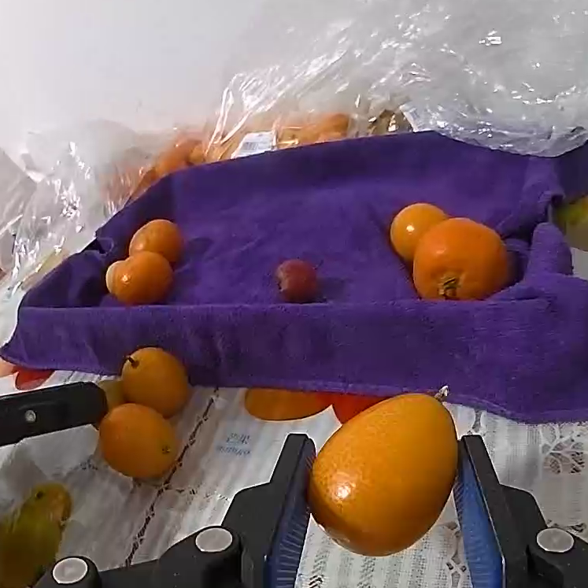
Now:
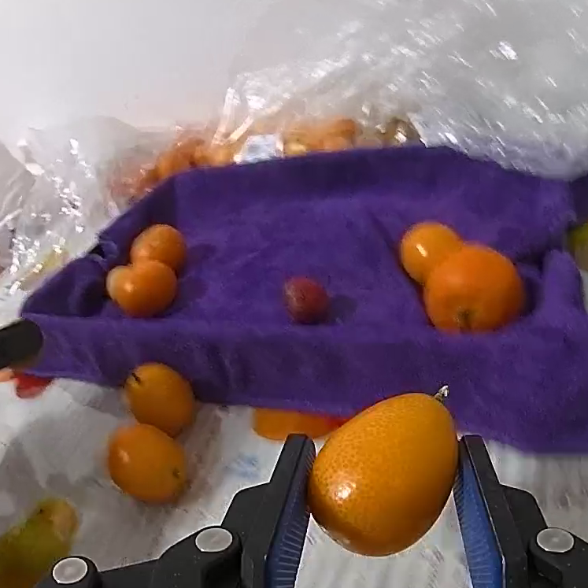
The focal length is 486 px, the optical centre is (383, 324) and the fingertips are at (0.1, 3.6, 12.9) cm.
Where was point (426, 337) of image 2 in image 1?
[412, 307]
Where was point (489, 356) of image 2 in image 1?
[474, 323]
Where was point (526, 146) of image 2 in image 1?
[515, 129]
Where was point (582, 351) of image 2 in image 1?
[569, 315]
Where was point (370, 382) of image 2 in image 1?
[357, 355]
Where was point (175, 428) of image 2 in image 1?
[169, 409]
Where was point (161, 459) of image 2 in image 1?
[154, 438]
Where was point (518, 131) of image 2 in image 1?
[506, 116]
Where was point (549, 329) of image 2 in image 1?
[534, 295]
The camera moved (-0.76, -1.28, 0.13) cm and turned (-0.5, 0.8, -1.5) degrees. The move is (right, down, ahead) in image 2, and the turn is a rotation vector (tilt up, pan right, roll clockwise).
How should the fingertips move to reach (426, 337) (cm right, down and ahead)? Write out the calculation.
In image 1: (412, 307)
Lens distortion: small
Without the rotation = (412, 307) rotated by (0.5, -0.8, 1.5) degrees = (406, 303)
Shift in y = 303 − 337 = -34 px
Pixels from centre = 303 − 324 = -21 px
Depth = (focal length × move down − pixels from centre × move ahead) / shift = (486 × (-1.28) − (-21) × 0.13) / (-34) = (-622.08 − (-2.73)) / (-34) = -619.35 / (-34) = 18.2 cm
Right of the camera = (x − centre x) × depth / focal length = (426 − 383) × 18.2 / 486 = 1.6 cm
Down from the camera = (y − centre y) × depth / focal length = (337 − 324) × 18.2 / 486 = 0.5 cm
Offset = (right, down, depth) − fingertips = (1.6, 0.5, 18.2) − (0.1, 3.6, 12.9) = (1.5, -3.1, 5.3) cm
Would the fingertips close on that exact spot? no
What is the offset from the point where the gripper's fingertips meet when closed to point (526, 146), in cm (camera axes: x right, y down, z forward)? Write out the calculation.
In image 1: (515, 129)
Lens distortion: too large to triangulate
Depth by eye ≈ 28.8 cm
Right of the camera ≈ 9.2 cm
Down from the camera ≈ -11.5 cm
Offset = (right, down, depth) − fingertips = (9.2, -11.5, 28.8) − (0.1, 3.6, 12.9) = (9.1, -15.1, 15.9) cm
Would the fingertips close on that exact spot? no
